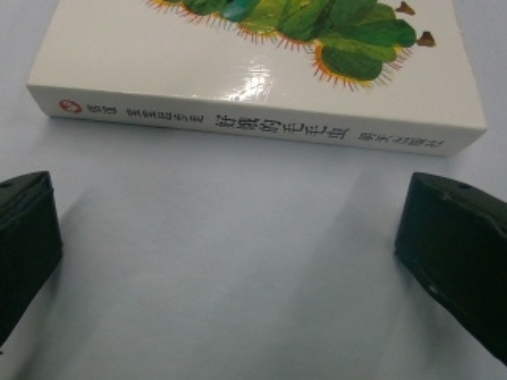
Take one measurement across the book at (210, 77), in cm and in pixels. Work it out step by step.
Physical size ≈ 13.7 cm
Edge pixels: (30, 77), (472, 77)
Size in pixels = 472 − 30 = 442 px
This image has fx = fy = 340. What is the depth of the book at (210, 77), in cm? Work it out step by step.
Distance = focal length × physical size ÷ size in pixels = 340 × 13.7 ÷ 442 = 10.5 cm
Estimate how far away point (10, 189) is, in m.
0.08
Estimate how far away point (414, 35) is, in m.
0.11
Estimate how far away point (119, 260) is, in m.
0.10
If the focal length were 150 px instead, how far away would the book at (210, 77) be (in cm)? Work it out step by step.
Distance = focal length × physical size ÷ size in pixels = 150 × 13.7 ÷ 442 = 4.6 cm
